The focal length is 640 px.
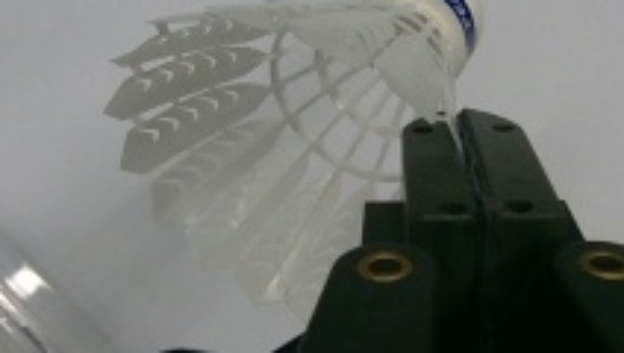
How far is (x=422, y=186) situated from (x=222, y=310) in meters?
0.151

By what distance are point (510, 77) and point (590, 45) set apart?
1.67 inches

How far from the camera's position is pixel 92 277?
0.233 meters

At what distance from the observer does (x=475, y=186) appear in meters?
0.094

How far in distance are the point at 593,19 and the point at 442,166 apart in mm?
214

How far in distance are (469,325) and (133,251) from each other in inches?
6.80

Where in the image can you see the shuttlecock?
(289, 119)

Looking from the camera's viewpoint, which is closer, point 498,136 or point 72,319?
point 498,136

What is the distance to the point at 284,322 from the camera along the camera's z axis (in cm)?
22.9

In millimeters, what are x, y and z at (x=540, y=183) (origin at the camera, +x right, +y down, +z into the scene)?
(34, 1, 91)

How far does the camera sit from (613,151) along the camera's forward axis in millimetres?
252

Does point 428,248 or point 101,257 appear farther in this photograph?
point 101,257

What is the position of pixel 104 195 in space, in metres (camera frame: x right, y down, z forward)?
(-0.073, 0.007, 0.243)

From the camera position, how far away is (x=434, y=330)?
67mm

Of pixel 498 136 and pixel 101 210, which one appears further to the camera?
pixel 101 210

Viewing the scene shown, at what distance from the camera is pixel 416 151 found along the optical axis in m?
0.108

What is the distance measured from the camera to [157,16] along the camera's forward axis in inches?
10.51

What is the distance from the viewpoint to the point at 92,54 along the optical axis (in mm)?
262
